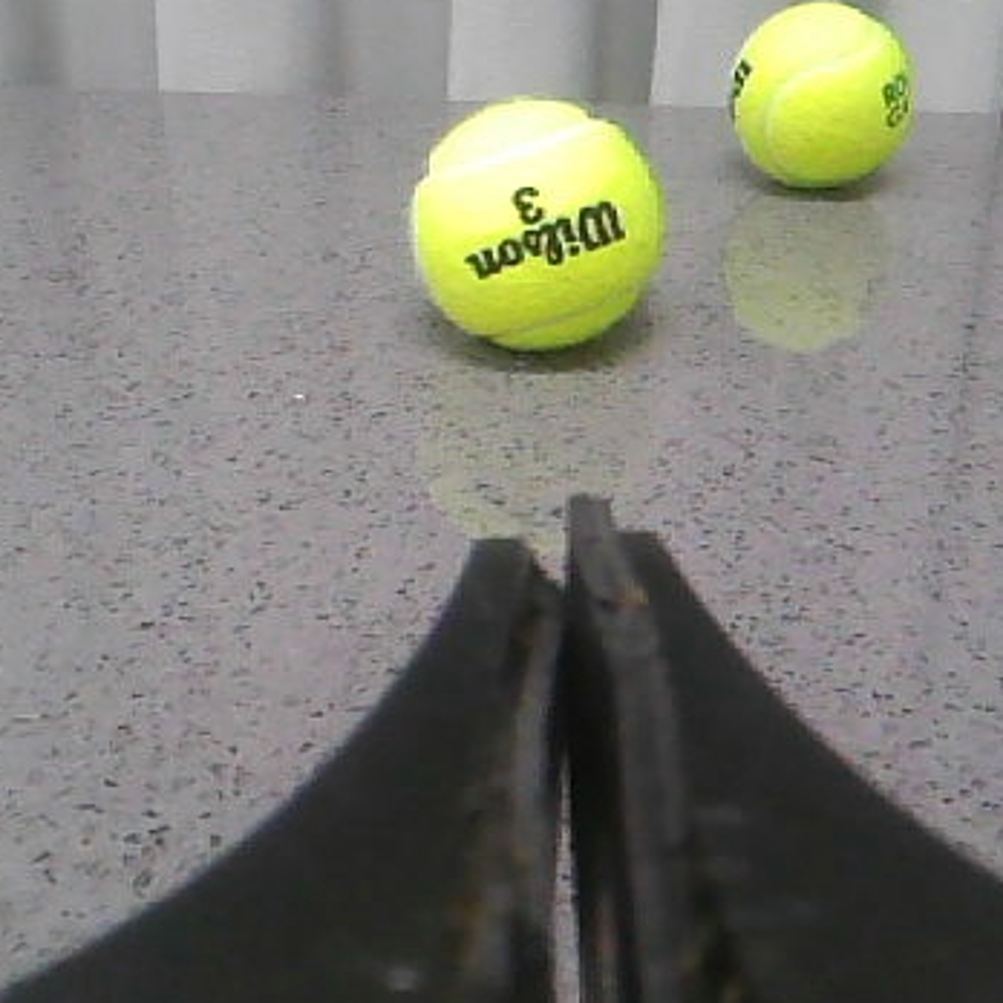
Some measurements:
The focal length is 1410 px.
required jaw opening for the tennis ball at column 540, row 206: 6.9 centimeters
